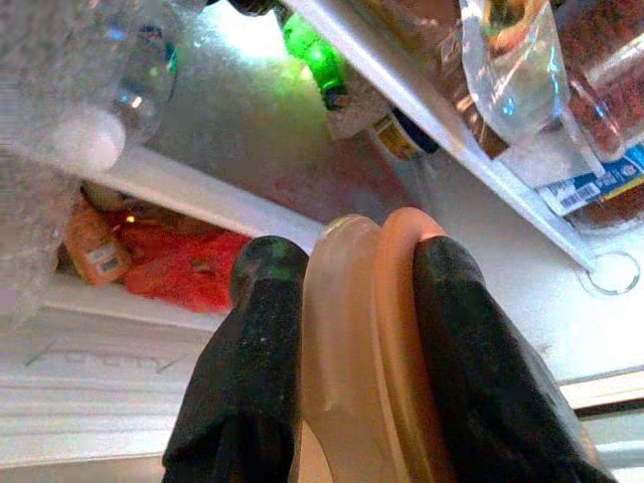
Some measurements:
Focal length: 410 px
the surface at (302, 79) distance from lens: 50.2 cm.
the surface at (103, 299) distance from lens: 42.3 cm.
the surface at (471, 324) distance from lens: 6.4 cm.
